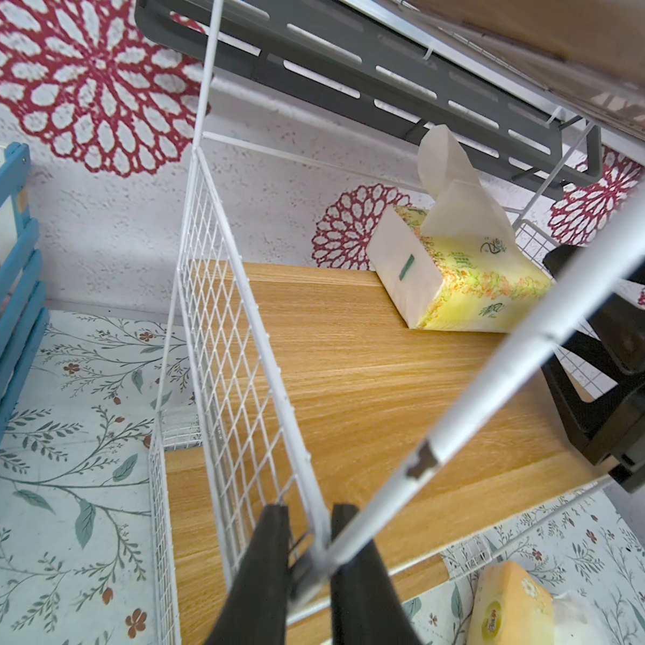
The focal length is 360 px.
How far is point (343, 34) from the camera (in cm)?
30.8
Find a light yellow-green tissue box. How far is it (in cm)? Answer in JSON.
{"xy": [457, 283], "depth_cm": 22.9}
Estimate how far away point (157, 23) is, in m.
0.255
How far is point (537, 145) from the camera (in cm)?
39.7
